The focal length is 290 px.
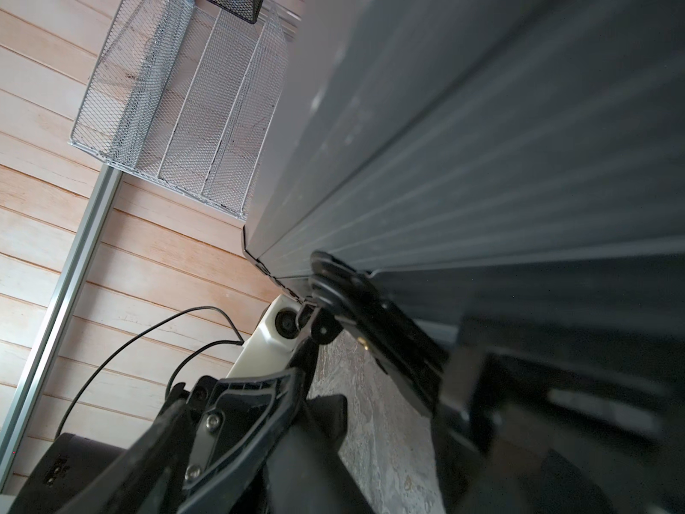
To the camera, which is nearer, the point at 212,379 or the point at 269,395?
the point at 269,395

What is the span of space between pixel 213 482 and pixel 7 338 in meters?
0.660

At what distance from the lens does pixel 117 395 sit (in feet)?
1.673

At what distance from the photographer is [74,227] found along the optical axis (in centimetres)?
48.0

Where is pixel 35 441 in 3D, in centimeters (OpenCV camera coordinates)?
(-56.3, 31.7, 46.8)

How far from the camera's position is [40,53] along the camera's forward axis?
1.482 ft

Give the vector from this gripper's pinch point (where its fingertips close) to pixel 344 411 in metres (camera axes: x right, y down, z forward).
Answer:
(0.010, 0.006, 0.017)

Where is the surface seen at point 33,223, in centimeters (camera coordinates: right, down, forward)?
(-56.4, -5.6, 46.0)

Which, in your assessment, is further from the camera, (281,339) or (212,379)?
(281,339)

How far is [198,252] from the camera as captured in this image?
0.555 metres

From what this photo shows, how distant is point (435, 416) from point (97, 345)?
2.174 ft

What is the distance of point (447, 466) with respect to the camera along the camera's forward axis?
0.234 feet

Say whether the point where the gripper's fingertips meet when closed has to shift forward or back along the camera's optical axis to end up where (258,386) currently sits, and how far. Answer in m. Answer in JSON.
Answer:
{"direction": "forward", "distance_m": 0.038}

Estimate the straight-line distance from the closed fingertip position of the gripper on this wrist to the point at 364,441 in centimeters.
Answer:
20.4

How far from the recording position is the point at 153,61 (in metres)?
0.473

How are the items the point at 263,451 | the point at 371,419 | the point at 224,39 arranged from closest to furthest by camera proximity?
1. the point at 263,451
2. the point at 371,419
3. the point at 224,39

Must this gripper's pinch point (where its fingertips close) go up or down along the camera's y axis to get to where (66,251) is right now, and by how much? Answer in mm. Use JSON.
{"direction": "up", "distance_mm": 59}

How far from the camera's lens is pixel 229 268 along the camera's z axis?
57.5cm

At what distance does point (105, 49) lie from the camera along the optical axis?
1.216 feet

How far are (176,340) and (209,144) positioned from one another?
35.9 centimetres

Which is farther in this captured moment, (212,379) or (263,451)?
(212,379)

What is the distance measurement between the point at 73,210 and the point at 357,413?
0.592m

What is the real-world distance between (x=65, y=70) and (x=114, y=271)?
354mm

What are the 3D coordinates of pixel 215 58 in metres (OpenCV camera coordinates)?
(-0.222, -0.320, 0.471)

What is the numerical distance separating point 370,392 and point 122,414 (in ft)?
1.745

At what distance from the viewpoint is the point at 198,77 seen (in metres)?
0.464

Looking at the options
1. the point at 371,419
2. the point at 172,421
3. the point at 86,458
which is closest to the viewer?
the point at 172,421
